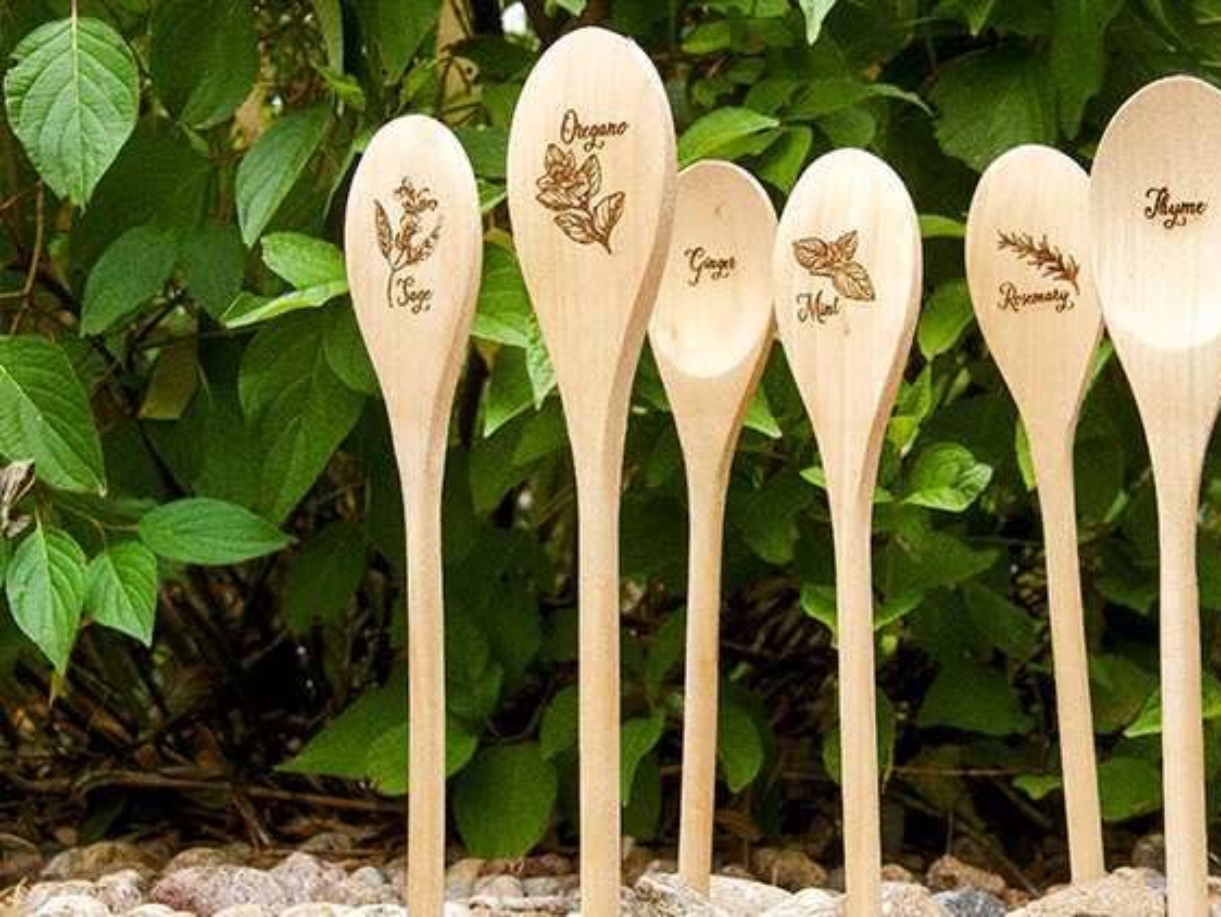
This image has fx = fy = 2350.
**Which of the spoon handle at (x=1072, y=663) and the point at (x=518, y=635) is at the front, depth-wise?**
the spoon handle at (x=1072, y=663)

**Please estimate how far the spoon handle at (x=1072, y=663) lies from the pale wooden utensil at (x=418, y=403). No need to be exact.**
about 249 mm

**The pale wooden utensil at (x=418, y=403) is how far from the camera? No need to be exact.**
about 772 mm

**Verify: the point at (x=1217, y=38) has smaller depth from the camera than the point at (x=22, y=396). (yes/no)**
no

**how far is it the point at (x=518, y=635) to the point at (x=22, y=396)
No need to be exact.**
about 248 mm

**camera to the point at (x=150, y=174) distance pls
No need to be exact.**
about 971 mm

